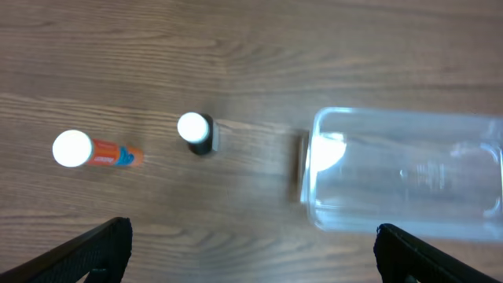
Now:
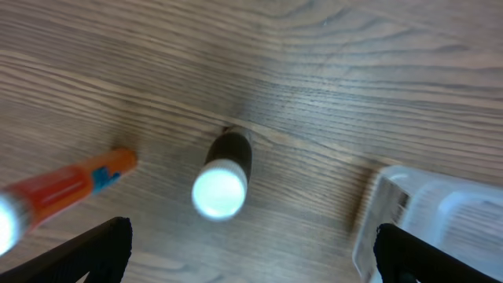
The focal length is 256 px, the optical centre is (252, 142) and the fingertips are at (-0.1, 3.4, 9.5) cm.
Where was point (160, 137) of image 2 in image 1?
[158, 136]
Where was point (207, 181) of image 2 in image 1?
[185, 120]
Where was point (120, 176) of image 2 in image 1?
[133, 160]
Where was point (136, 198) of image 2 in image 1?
[144, 182]
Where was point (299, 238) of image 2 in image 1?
[261, 193]
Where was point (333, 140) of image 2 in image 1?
[270, 121]
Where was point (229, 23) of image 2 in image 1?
[194, 63]
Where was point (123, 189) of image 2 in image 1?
[134, 177]
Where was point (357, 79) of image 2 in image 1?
[276, 83]
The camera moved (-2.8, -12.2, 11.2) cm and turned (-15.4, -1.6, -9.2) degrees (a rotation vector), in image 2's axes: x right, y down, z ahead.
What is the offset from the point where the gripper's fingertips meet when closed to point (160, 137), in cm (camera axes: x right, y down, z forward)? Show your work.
Same point in image 1: (158, 136)
Lens distortion: small
With the camera's turn undone = (158, 136) rotated by (15.4, 1.6, 9.2) degrees = (169, 50)
Parallax in y = 50 − 137 = -87 px
Pixels from centre = 50 − 142 = -92 px
Depth = (focal length × move down − pixels from centre × move ahead) / parallax = (256 × (-12.2) − (-92) × 11.2) / (-87) = (-3123.2 − (-1030.4)) / (-87) = -2092.8 / (-87) = 24.1 cm
Right of the camera = (x − centre x) × depth / focal length = (160 − 252) × 24.1 / 256 = -8.7 cm
Down from the camera = (y − centre y) × depth / focal length = (137 − 142) × 24.1 / 256 = -0.5 cm
From the fingertips = (right, down, depth) − fingertips = (-8.7, -0.5, 24.1) − (-0.1, 3.4, 9.5) = (-8.6, -3.9, 14.6) cm
Would the fingertips close on that exact spot? no
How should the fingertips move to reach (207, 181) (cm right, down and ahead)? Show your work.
Same point in image 1: (185, 120)
Lens distortion: small
With the camera's turn undone = (185, 120) rotated by (15.4, 1.6, 9.2) degrees = (199, 37)
Parallax in y = 37 − 181 = -144 px
Pixels from centre = 37 − 142 = -105 px
Depth = (focal length × move down − pixels from centre × move ahead) / parallax = (256 × (-12.2) − (-105) × 11.2) / (-144) = (-3123.2 − (-1176)) / (-144) = -1947.2 / (-144) = 13.5 cm
Right of the camera = (x − centre x) × depth / focal length = (207 − 252) × 13.5 / 256 = -2.4 cm
Down from the camera = (y − centre y) × depth / focal length = (181 − 142) × 13.5 / 256 = 2.1 cm
From the fingertips = (right, down, depth) − fingertips = (-2.4, 2.1, 13.5) − (-0.1, 3.4, 9.5) = (-2.3, -1.3, 4.0) cm
Would the fingertips close on that exact spot? no
